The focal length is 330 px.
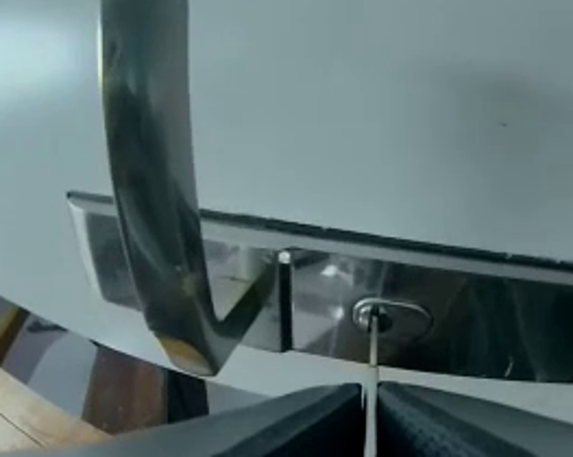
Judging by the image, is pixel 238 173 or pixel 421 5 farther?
pixel 238 173

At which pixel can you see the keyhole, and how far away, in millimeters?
(380,314), 154 millimeters

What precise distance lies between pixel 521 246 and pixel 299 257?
104mm

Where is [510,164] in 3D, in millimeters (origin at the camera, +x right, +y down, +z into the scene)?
(91, -27, 113)

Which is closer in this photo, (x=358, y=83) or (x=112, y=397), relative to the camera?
(x=358, y=83)

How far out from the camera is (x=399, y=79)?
0.118m

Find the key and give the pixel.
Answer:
(371, 416)

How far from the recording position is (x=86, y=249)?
0.214 meters

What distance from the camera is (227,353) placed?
0.138m

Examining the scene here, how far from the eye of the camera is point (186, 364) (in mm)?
130

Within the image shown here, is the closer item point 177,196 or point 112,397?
point 177,196

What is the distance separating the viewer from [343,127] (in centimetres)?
13.3

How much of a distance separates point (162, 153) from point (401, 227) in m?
0.101

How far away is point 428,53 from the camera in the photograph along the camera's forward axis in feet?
0.361

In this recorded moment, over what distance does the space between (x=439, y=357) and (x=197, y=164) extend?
159 millimetres

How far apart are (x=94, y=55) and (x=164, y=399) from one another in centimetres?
83.9

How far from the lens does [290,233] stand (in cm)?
15.9

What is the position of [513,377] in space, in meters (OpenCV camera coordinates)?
(0.122, 0.085, 0.145)

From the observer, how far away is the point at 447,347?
0.149 m
